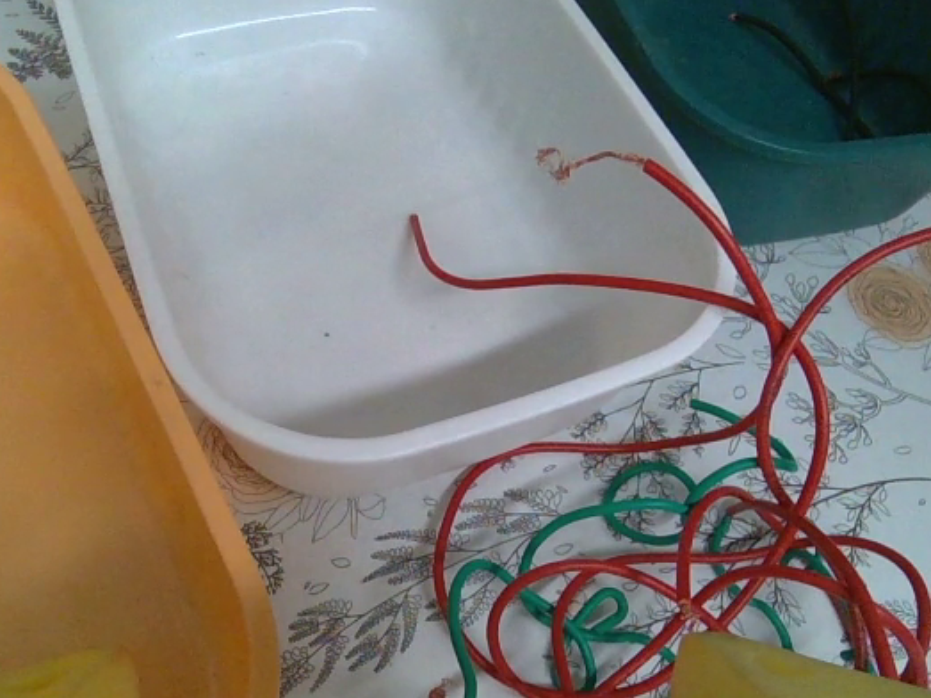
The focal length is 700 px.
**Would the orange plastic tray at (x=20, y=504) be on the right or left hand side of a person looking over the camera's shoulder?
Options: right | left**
left

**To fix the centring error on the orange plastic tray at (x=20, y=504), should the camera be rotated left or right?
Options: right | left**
left

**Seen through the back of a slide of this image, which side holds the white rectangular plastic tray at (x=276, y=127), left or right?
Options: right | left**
right

